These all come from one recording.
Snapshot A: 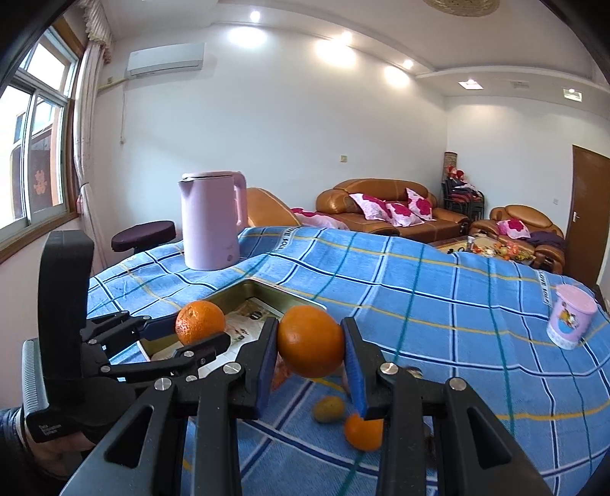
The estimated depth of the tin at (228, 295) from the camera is 0.3 meters.
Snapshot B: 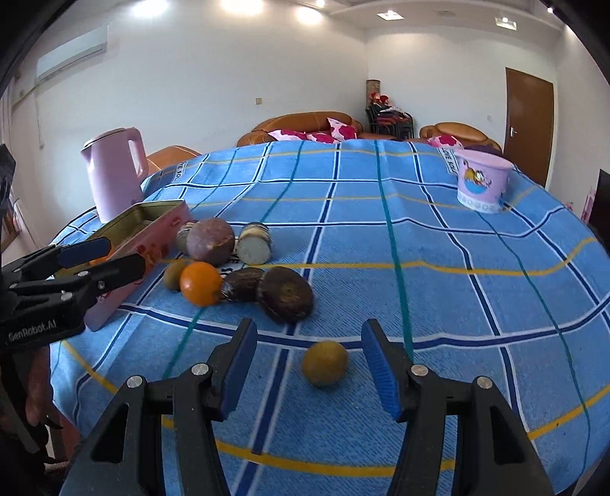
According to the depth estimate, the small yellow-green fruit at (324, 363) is 0.1 meters from the camera.
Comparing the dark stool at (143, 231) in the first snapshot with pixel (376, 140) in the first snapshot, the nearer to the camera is the dark stool at (143, 231) in the first snapshot.
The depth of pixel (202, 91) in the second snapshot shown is 1.8 meters.
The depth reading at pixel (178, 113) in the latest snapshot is 1.8 meters.
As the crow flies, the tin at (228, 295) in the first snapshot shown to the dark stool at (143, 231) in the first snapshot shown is 1.8 meters.
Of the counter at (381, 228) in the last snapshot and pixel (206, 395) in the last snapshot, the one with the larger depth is the counter at (381, 228) in the last snapshot.
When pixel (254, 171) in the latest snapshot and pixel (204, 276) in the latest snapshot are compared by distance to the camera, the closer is pixel (204, 276) in the latest snapshot.
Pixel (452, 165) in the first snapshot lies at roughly 3.5 meters from the camera.
